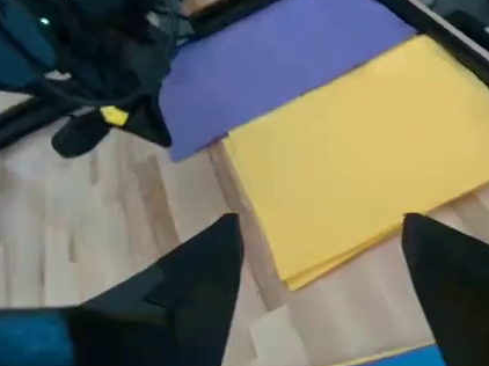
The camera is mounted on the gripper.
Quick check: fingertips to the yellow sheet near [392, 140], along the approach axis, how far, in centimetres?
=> 32.7
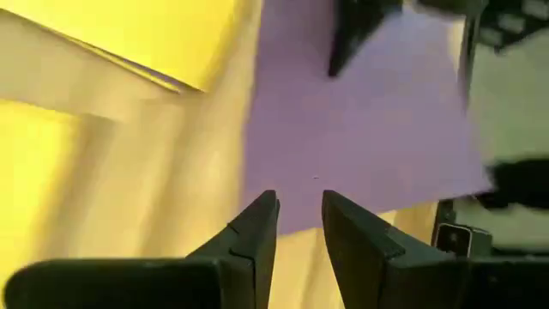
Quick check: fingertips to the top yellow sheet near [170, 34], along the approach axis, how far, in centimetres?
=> 24.8
